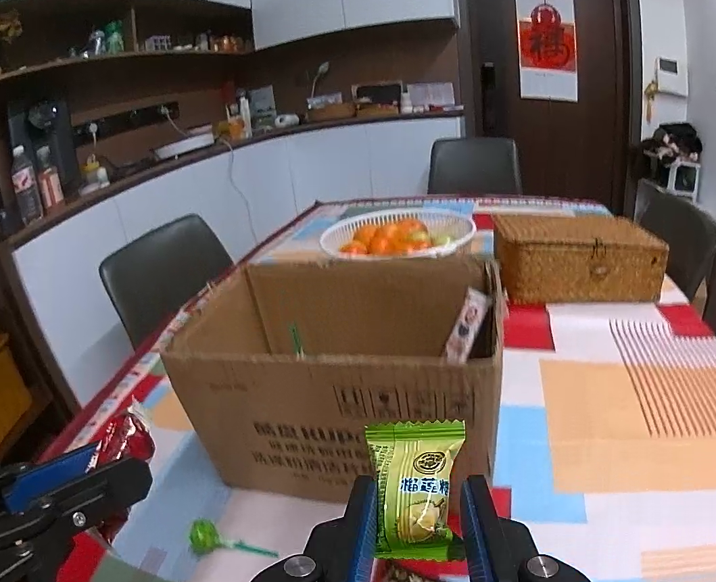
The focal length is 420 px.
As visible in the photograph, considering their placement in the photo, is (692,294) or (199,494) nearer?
(199,494)

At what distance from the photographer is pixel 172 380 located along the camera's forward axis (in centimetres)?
27.4

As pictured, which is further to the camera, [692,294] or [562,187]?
[562,187]

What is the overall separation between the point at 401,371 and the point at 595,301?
0.446 metres

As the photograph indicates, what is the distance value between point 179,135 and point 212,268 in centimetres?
118.5

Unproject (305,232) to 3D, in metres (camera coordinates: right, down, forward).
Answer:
(-0.130, -0.147, 1.024)

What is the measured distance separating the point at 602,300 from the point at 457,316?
317 millimetres

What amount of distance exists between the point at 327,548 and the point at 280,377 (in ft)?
0.559

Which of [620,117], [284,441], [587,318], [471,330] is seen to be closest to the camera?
[284,441]

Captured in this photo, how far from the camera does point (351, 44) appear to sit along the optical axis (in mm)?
2010

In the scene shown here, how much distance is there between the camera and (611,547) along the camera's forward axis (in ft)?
0.696

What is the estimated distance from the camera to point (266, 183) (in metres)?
1.895

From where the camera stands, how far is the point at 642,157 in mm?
1795

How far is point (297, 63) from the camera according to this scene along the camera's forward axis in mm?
2127

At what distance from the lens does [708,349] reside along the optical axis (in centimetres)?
38.9

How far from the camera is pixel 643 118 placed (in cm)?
171.9

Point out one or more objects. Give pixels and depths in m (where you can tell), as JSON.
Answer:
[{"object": "lollipop", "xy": [207, 536], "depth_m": 0.266}, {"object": "cardboard box", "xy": [339, 384], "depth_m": 0.230}, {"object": "fruit basket", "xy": [397, 235]}]

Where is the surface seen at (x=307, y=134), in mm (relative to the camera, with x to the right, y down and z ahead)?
(-271, -806, 2031)
